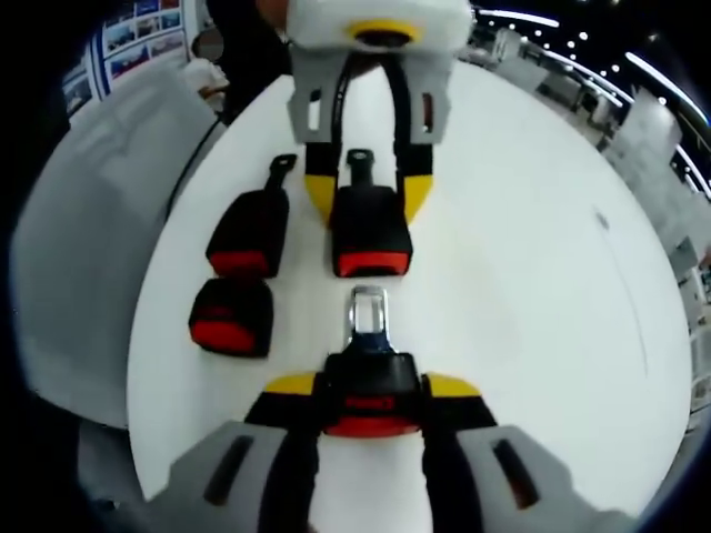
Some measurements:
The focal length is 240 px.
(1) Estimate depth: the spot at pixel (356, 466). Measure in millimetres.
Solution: 102mm
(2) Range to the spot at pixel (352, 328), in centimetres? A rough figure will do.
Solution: 14cm
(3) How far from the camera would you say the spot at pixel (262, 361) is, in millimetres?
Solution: 131mm
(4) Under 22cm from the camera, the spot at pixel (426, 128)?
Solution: yes
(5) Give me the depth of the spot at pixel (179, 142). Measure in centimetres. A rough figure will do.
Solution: 21cm
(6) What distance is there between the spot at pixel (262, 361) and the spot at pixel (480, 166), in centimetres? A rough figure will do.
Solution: 30cm
